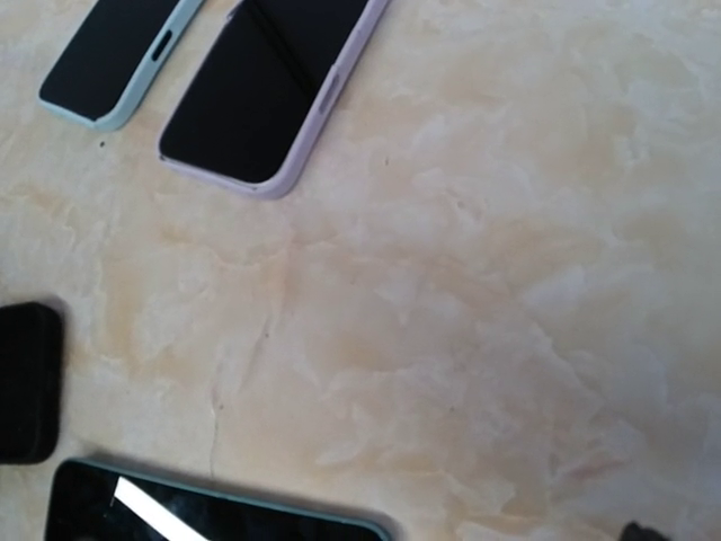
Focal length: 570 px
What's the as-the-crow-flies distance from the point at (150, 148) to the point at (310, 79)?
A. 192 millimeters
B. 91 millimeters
B.
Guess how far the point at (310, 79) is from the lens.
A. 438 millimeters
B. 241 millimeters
B.
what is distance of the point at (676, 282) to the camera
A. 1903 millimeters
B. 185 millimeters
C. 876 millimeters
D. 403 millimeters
B.
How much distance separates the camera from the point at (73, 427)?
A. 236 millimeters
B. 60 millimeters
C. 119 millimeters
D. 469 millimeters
A.
